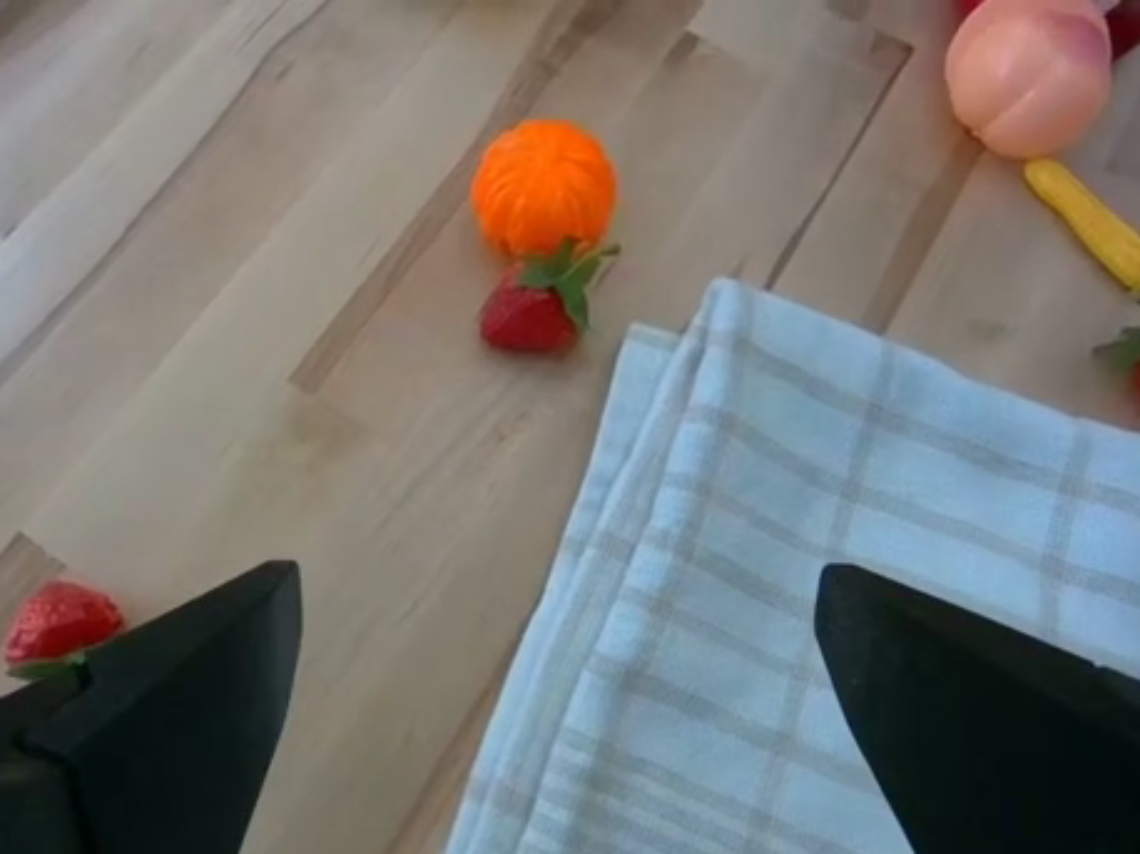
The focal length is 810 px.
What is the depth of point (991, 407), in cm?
25.0
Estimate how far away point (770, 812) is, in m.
0.225
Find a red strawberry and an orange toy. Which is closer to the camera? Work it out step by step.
Red strawberry: at (70, 618), depth ≈ 24.4 cm
Orange toy: at (546, 173), depth ≈ 28.0 cm
Comparison: 24.4 < 28.0
Closer: red strawberry
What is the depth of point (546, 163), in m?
0.281
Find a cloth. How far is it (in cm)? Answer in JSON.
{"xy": [800, 449], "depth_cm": 24.8}
